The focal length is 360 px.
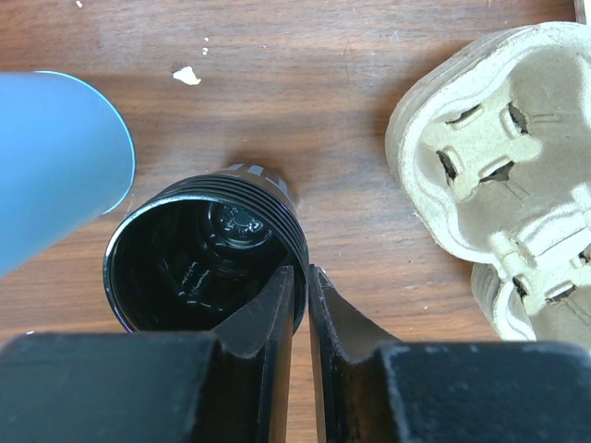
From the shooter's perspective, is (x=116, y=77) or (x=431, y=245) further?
(x=431, y=245)

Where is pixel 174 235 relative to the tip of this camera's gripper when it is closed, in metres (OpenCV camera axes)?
(-0.068, -0.013, 0.047)

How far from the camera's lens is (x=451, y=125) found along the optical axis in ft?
0.69

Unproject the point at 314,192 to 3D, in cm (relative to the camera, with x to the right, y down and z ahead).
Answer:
(0.8, -2.6, 26.8)

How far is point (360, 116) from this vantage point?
0.25 m

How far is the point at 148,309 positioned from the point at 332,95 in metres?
0.17

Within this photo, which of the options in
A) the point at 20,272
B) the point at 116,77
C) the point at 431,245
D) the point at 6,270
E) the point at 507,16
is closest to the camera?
the point at 6,270

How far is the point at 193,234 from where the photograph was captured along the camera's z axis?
0.691 ft

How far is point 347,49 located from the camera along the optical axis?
0.23 metres

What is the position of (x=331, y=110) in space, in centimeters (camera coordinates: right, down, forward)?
(2.0, -7.9, 24.5)

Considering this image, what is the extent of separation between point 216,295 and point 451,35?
21.2 centimetres

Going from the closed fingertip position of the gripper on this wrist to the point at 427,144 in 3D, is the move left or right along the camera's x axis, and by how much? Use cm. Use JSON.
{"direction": "right", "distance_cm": 7.4}

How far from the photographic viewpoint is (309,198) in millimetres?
270

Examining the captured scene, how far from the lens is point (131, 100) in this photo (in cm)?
24.8

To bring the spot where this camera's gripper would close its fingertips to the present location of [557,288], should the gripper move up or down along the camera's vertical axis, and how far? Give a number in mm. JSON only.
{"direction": "down", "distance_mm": 25}

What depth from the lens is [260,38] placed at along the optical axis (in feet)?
0.76

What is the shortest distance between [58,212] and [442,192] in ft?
0.66

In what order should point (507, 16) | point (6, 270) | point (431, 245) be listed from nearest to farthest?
point (6, 270)
point (507, 16)
point (431, 245)

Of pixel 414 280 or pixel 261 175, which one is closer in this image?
pixel 261 175

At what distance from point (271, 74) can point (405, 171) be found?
0.389 ft

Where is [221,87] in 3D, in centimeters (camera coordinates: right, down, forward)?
(-5.5, -9.4, 24.3)

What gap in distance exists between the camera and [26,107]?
0.18 metres

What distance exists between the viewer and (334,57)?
233 mm

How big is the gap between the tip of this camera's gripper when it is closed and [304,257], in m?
0.01

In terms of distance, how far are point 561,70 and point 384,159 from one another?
0.367ft

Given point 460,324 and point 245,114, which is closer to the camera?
point 245,114

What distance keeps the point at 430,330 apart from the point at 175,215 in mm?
233
